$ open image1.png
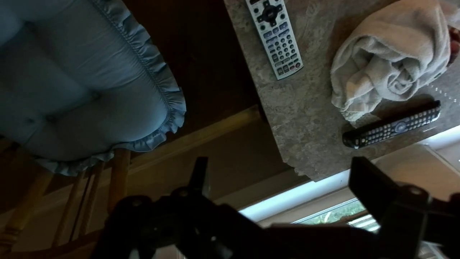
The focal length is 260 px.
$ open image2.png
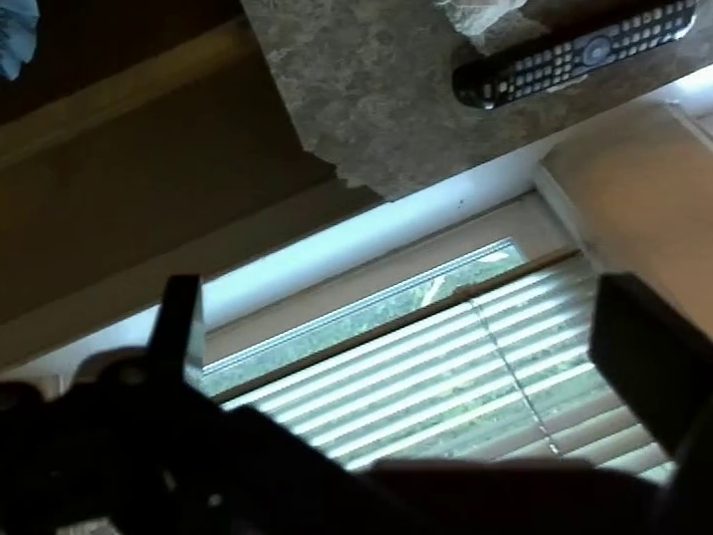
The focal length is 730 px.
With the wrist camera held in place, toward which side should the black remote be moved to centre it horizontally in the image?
left

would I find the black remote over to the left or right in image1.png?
right

